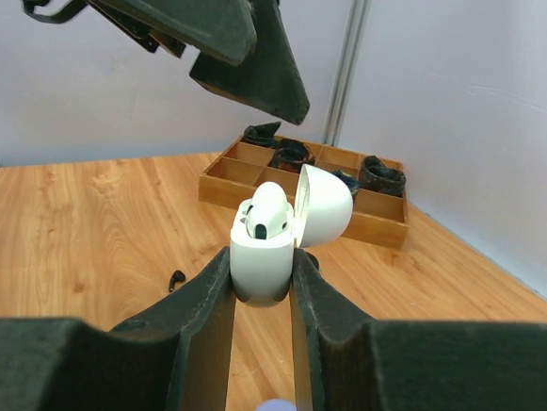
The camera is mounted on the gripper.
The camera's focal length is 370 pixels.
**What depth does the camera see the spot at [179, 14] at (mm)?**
125 mm

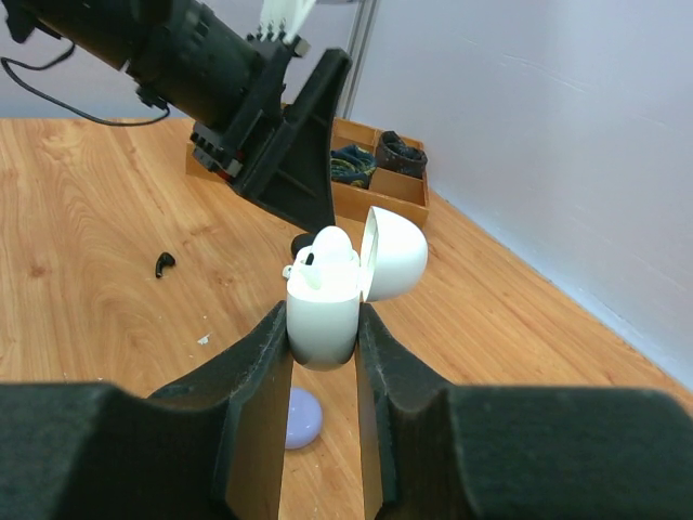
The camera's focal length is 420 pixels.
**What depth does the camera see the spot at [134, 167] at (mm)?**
575 mm

